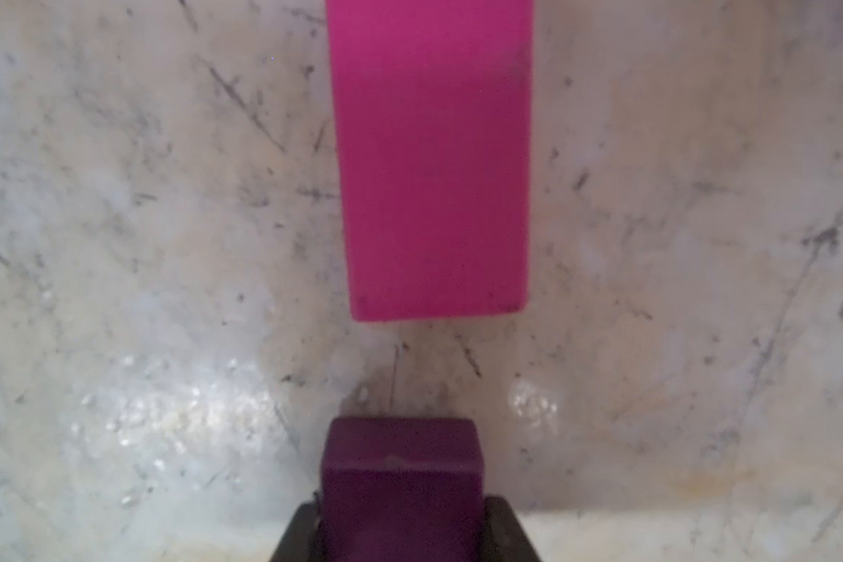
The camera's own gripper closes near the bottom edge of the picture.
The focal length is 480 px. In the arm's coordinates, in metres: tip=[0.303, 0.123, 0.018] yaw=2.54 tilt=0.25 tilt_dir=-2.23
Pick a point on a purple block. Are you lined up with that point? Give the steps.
Purple block: pixel (401, 461)
Going straight down, the gripper lands at: (397, 543)
Error right in the image ≈ 0.000 m
Error up in the image ≈ 0.019 m
Image right, in the arm's axes = (cos(yaw), sin(yaw)) = (cos(2.54), sin(2.54)) = (-0.824, 0.566)
Image up, in the arm's axes = (-sin(yaw), cos(yaw)) = (-0.566, -0.824)
Move = error right * image right + error up * image up = 0.000 * (-0.824, 0.566) + 0.019 * (-0.566, -0.824) = (-0.011, -0.016) m
Goal = tip + move = (0.303, 0.123) + (-0.011, -0.016) = (0.292, 0.107) m
Length of the move = sqrt((-0.011)^2 + (-0.016)^2) = 0.019 m
Lined up (within 0.02 m)? 0.019 < 0.02, so yes
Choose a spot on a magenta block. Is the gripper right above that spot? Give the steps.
Magenta block: pixel (431, 83)
Going straight down, the gripper lands at: (397, 543)
Error right in the image ≈ 0.005 m
Error up in the image ≈ 0.080 m
Image right, in the arm's axes = (cos(yaw), sin(yaw)) = (cos(2.54), sin(2.54)) = (-0.824, 0.566)
Image up, in the arm's axes = (-sin(yaw), cos(yaw)) = (-0.566, -0.824)
Move = error right * image right + error up * image up = 0.005 * (-0.824, 0.566) + 0.080 * (-0.566, -0.824) = (-0.049, -0.063) m
Goal = tip + move = (0.303, 0.123) + (-0.049, -0.063) = (0.254, 0.060) m
Length of the move = sqrt((-0.049)^2 + (-0.063)^2) = 0.080 m
Lined up (within 0.02 m)? 0.080 >= 0.02, so no
